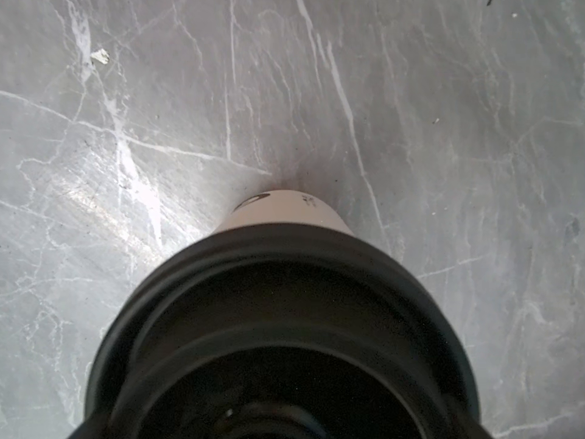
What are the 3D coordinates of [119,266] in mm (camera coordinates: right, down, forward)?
(-84, 21, 199)

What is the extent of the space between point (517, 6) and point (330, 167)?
10.2 centimetres

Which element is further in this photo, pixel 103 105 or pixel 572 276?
pixel 572 276

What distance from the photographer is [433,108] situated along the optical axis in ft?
0.598

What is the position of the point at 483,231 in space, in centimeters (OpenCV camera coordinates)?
(9.0, 0.4, 19.9)

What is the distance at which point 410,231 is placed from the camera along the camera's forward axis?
0.197 metres

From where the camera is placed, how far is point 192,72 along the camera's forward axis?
0.575 ft

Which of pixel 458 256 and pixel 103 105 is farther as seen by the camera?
pixel 458 256

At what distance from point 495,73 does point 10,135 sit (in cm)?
21.9

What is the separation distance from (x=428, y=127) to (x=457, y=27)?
4.1 cm

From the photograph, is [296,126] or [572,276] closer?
[296,126]

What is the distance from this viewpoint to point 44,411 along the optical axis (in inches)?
8.66

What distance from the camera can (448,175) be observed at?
0.191 metres

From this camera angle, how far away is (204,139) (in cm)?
18.3

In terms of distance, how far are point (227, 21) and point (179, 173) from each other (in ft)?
0.218

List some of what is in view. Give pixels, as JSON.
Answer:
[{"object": "round black lid", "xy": [277, 335]}]

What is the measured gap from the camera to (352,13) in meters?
0.170

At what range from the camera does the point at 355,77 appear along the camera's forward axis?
178 mm
